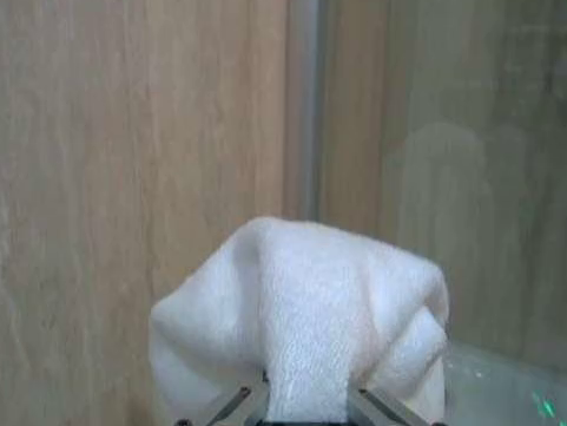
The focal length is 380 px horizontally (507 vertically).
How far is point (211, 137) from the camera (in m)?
0.39
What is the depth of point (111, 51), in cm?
27.8
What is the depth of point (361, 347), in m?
0.17
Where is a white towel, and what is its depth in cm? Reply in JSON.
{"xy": [324, 307], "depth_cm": 17.2}
